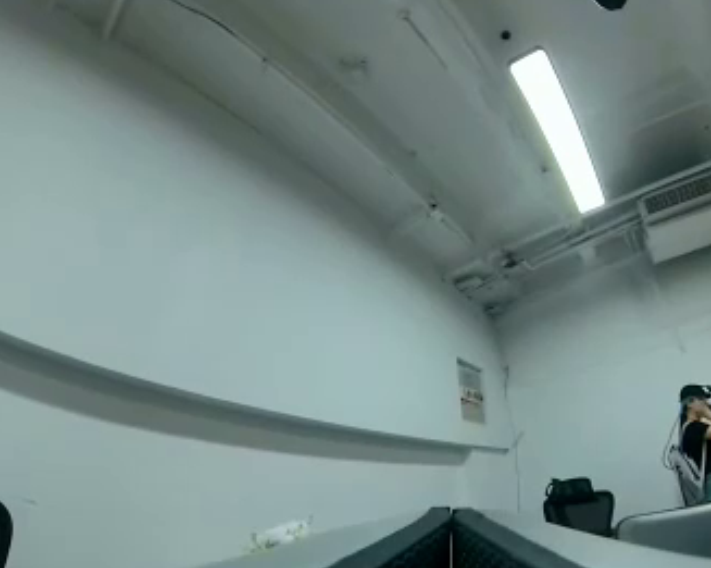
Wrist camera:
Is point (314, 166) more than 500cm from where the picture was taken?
No.
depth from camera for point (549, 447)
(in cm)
232.1
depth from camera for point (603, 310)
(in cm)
248.6
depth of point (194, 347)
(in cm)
132.2
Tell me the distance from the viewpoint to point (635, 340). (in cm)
214.2
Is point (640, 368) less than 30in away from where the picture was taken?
No.
